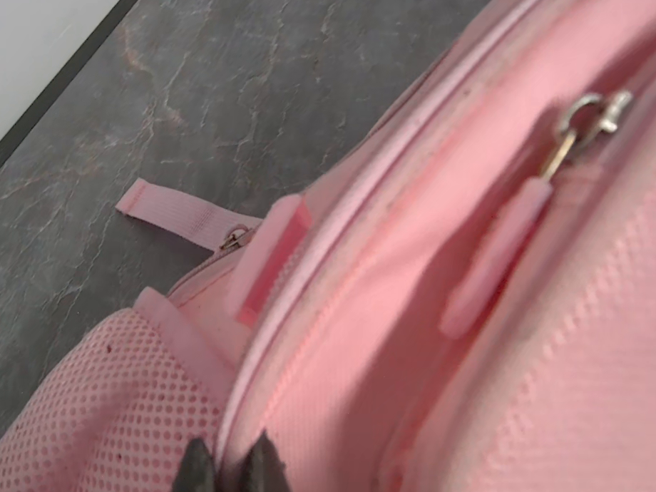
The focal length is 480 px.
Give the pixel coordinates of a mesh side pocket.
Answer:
(114, 419)

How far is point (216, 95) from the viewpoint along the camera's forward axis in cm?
34.5

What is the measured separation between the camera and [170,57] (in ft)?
1.190

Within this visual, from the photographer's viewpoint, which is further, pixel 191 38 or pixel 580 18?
pixel 191 38

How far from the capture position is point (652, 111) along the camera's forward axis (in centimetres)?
10.0

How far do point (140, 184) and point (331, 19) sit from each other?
204 mm

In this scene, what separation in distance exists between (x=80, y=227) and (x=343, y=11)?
26.4cm

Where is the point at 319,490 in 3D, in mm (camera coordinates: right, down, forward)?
(-3, 47, 109)

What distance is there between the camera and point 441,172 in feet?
0.298

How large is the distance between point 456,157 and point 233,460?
0.064m

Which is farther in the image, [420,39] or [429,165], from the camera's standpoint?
[420,39]

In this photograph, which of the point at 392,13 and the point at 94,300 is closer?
the point at 94,300

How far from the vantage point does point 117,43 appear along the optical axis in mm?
371

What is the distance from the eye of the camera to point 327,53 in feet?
1.196

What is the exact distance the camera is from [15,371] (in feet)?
0.818

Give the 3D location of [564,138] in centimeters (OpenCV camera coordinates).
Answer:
(4.3, -2.0, 9.8)

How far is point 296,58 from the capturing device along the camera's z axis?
36.3cm
